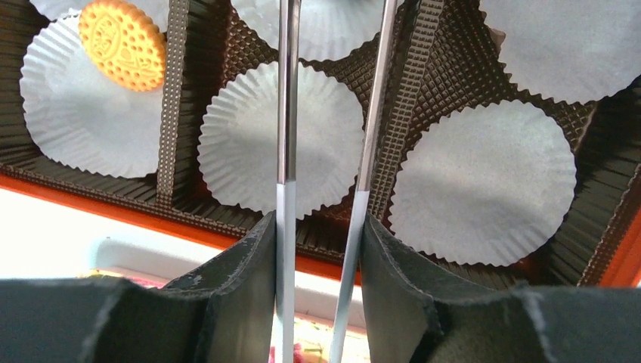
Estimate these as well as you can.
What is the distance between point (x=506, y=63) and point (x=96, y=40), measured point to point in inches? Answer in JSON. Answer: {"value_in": 7.9}
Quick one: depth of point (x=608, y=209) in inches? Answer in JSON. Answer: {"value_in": 5.7}
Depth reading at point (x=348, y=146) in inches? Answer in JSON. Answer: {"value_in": 6.8}
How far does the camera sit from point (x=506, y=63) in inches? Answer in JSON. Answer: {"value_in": 5.6}
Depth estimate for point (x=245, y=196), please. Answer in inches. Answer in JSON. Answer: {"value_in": 7.4}
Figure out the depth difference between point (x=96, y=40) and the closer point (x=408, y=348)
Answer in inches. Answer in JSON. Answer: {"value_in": 4.2}
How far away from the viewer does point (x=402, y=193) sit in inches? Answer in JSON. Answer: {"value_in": 7.0}
